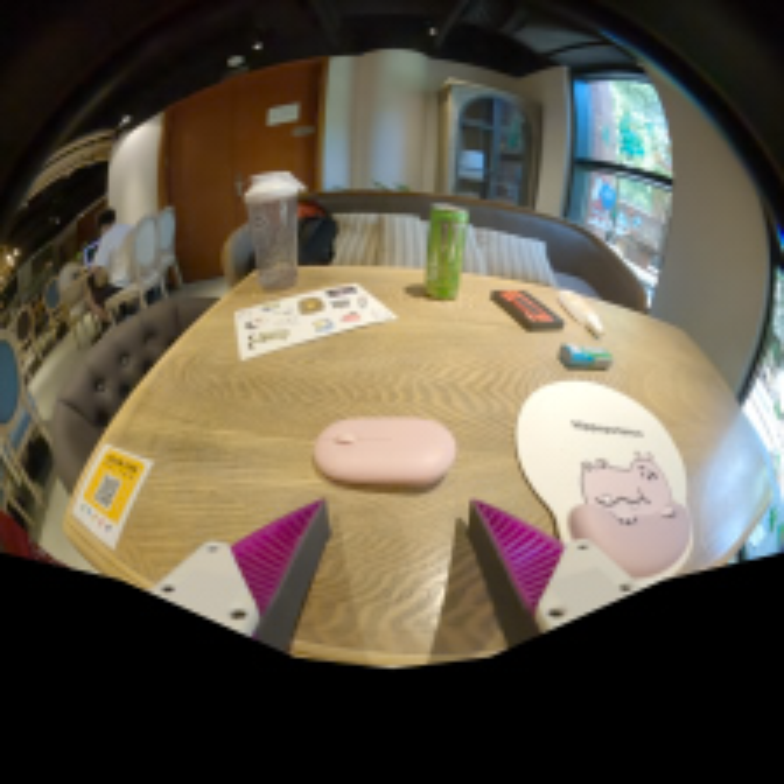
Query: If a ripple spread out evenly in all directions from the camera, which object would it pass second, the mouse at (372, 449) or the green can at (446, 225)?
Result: the green can
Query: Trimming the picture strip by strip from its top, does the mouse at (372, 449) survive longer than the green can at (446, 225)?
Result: yes
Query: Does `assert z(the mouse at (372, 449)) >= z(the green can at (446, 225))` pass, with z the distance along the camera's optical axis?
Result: no
